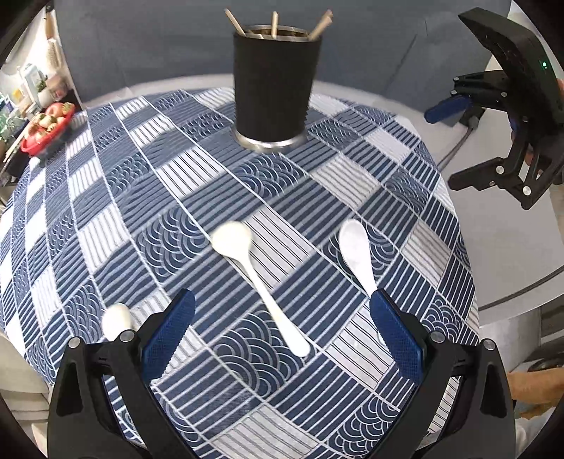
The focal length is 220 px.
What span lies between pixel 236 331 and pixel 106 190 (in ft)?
0.90

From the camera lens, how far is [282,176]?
0.921 feet

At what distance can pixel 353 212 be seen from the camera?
266 mm

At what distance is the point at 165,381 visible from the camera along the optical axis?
15.5 centimetres

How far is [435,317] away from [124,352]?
306 mm

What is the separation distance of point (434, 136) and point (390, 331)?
654 millimetres

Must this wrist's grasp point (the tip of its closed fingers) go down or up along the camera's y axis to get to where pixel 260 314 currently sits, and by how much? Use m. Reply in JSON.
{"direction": "down", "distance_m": 0.045}

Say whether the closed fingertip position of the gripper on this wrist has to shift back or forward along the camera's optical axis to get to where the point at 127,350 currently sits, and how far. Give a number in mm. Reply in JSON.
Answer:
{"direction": "back", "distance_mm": 75}

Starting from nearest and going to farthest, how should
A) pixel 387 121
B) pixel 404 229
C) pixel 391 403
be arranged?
pixel 391 403, pixel 404 229, pixel 387 121

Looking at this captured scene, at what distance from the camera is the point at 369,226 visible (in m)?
0.26

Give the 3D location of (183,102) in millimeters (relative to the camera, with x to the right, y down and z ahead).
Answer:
(-195, -262, 354)

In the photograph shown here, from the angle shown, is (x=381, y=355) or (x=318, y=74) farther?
(x=318, y=74)

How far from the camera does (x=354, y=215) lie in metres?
0.26

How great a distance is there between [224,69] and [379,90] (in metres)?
0.38

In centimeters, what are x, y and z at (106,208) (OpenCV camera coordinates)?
(-24.3, -3.3, 23.2)

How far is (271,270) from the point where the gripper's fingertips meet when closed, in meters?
0.09

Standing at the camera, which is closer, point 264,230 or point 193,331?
point 193,331

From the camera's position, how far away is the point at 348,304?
21.2 cm

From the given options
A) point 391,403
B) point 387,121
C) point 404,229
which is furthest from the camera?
point 387,121

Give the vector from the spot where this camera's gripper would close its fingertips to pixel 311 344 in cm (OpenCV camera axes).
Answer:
(3.2, 7.5, 6.0)

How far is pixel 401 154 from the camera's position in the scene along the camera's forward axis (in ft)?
1.12

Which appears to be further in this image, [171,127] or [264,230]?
[171,127]

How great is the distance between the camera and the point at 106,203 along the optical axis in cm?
23.6

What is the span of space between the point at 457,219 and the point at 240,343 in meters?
0.39

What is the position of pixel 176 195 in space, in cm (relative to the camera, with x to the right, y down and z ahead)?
(-13.1, -4.7, 25.2)

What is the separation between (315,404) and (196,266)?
187mm

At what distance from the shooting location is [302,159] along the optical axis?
0.983 feet
